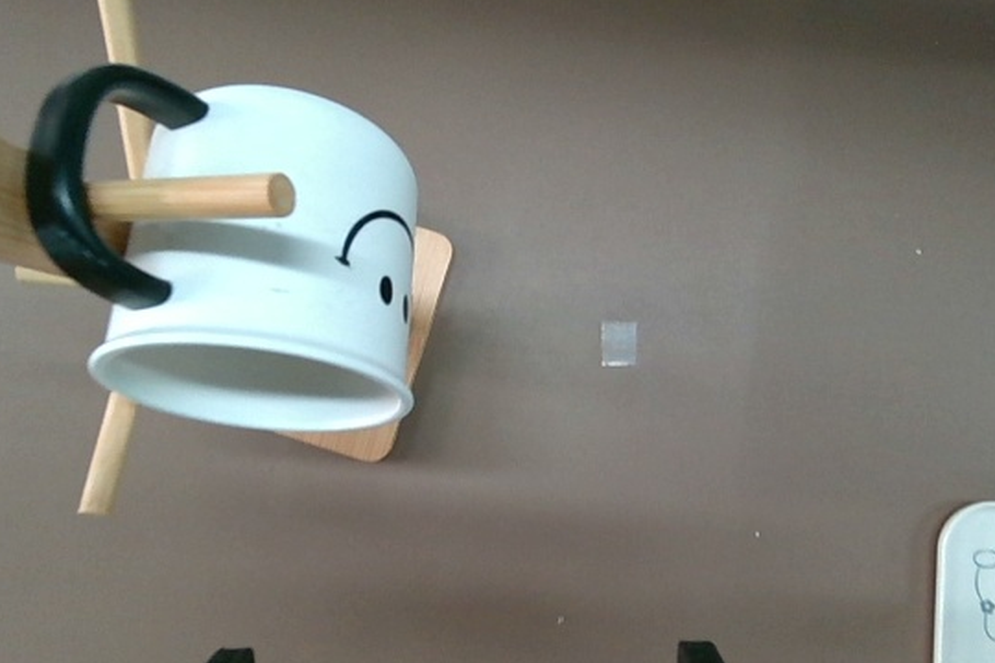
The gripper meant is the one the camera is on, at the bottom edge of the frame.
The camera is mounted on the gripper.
Relative to the jaws and in their own frame, the cup at pixel x=262, y=290 is 5.6 centimetres to the left, 8.6 centimetres up and 3.0 centimetres forward.
Relative to the jaws and in their own frame, the wooden peg at pixel x=198, y=194 is 6.0 centimetres to the left, 10.6 centimetres up and 0.2 centimetres forward.
